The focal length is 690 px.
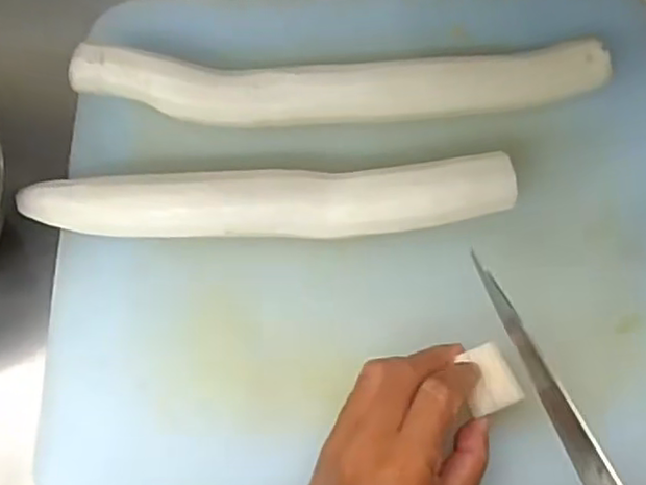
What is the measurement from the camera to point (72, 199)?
1.364 feet

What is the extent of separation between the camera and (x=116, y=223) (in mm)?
410

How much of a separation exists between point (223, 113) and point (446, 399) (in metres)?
0.228

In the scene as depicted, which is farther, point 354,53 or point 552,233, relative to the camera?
point 354,53

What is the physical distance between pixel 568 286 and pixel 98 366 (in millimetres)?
278

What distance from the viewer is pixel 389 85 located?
433mm

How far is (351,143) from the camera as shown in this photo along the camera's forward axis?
45.9cm

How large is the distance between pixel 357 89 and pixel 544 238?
0.149 m

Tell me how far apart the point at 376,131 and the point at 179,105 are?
0.127 m

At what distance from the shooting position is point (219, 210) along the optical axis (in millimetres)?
405

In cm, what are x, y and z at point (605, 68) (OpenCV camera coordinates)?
(17.3, -10.7, 41.4)

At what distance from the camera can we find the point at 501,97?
1.389 ft

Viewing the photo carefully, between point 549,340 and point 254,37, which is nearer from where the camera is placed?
point 549,340

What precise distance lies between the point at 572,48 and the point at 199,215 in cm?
25.1

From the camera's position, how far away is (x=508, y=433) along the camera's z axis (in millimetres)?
404

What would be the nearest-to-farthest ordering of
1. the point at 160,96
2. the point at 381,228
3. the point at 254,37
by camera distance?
the point at 381,228 → the point at 160,96 → the point at 254,37

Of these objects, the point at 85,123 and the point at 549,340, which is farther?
the point at 85,123

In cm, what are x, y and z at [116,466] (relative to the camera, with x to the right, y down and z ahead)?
(-11.4, 12.3, 39.0)

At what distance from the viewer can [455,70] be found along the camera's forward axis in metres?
0.434

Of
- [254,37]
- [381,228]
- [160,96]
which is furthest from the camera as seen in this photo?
[254,37]

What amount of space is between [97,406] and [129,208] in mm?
113

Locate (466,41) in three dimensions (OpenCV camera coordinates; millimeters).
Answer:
(95, -134, 454)

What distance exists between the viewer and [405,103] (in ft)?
1.416
